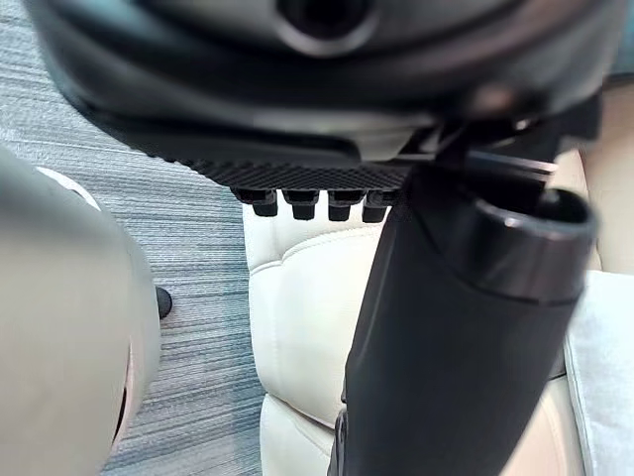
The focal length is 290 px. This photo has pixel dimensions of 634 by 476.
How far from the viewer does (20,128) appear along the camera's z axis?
47.1 centimetres

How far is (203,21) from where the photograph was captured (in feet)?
0.121

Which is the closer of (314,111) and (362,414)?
(314,111)

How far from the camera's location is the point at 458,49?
0.038 m

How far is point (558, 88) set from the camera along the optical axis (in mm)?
43

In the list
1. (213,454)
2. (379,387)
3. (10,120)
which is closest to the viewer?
(379,387)

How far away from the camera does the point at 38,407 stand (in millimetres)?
136

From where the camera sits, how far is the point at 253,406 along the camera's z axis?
0.631m

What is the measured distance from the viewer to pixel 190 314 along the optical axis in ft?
1.920

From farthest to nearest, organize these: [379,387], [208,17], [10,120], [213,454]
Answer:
[213,454] > [10,120] > [379,387] > [208,17]

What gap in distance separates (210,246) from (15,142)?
34.2 centimetres

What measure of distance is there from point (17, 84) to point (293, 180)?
69.6cm

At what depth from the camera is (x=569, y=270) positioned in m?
0.045

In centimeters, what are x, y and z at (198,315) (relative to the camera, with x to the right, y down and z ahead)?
(-26.1, 12.6, 59.1)

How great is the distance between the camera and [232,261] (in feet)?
2.084

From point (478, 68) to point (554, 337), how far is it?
44 mm

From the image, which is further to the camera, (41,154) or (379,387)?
(41,154)

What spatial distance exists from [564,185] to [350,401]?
0.649 meters

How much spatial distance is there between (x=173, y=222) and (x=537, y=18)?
2.080 ft

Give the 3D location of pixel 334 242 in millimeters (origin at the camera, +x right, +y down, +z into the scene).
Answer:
(5, -10, 284)

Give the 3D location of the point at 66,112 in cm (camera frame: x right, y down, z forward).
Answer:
(-45.4, -24.3, 50.5)

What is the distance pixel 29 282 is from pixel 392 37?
0.628ft

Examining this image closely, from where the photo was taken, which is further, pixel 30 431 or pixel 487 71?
pixel 30 431
